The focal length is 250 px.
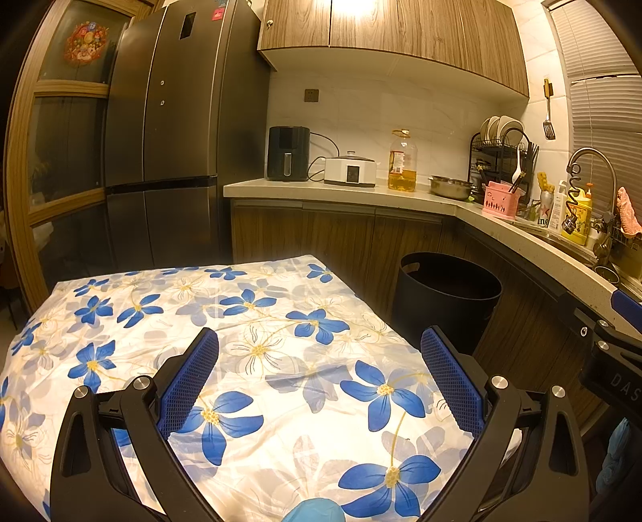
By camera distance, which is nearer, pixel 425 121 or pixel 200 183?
pixel 200 183

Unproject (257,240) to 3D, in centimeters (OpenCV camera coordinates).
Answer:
(-26.9, -9.9, 105.6)

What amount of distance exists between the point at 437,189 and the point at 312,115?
852mm

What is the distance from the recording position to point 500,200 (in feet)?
2.584

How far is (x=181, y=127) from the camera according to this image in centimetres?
76.2

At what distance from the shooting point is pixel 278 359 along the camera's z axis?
308mm

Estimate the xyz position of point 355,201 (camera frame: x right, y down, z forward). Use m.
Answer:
(0.140, -0.238, 0.941)

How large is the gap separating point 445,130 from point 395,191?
65.8cm

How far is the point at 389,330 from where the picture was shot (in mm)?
410

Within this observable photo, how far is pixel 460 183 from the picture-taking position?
1.142 metres

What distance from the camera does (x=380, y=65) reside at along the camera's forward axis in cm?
103.2

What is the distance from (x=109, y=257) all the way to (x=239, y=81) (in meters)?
1.161

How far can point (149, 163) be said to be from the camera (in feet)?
2.703

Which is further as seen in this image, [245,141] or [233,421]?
[245,141]

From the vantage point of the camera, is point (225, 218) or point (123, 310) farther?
point (225, 218)

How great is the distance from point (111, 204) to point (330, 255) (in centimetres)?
115.8

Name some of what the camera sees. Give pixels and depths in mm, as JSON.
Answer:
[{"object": "trash bin", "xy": [445, 297], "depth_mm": 358}, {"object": "tall fridge", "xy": [176, 133], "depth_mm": 770}, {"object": "flowered tablecloth", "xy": [249, 321], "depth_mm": 375}]

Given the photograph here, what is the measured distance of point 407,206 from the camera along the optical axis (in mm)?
922
